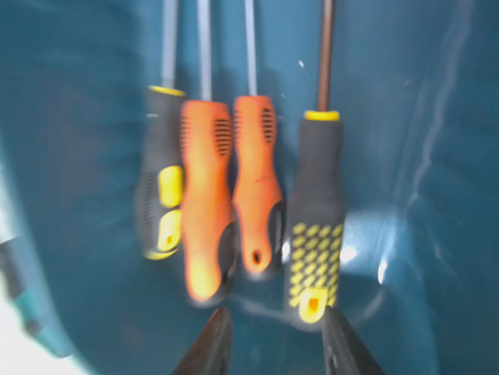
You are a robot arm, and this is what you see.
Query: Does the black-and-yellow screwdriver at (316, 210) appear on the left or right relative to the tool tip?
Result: right
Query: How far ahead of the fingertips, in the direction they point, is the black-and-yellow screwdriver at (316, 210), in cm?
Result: 2.5
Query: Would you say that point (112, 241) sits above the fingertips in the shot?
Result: yes
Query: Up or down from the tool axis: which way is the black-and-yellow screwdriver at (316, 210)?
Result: up
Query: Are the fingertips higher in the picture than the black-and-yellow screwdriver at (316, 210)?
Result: no
